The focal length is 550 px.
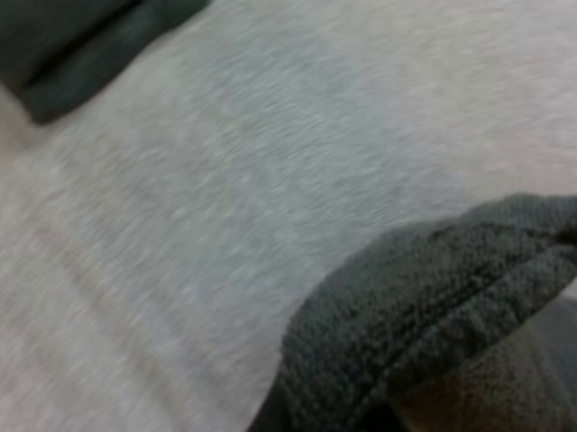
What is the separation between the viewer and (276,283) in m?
0.34

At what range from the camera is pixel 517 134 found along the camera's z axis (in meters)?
0.37

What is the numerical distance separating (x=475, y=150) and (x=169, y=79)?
212mm

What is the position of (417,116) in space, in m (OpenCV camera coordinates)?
(0.082, -0.073, 0.371)

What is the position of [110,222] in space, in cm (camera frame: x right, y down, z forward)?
(-11.8, -0.1, 35.3)

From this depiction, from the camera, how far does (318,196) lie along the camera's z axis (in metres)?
0.36

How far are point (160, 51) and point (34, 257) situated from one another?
0.527ft

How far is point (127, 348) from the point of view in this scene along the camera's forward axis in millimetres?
333

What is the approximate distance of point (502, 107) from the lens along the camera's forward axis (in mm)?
372

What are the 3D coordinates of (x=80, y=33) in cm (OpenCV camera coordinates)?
(-13.2, -11.8, 34.2)

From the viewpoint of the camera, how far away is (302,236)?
13.78 inches

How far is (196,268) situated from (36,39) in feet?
0.52

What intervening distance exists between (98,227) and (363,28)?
0.23m

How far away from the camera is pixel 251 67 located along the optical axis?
1.247 feet

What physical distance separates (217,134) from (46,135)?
0.11m

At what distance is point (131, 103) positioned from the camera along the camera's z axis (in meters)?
0.37

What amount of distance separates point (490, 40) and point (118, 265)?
0.29m

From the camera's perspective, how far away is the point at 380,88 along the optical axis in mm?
376
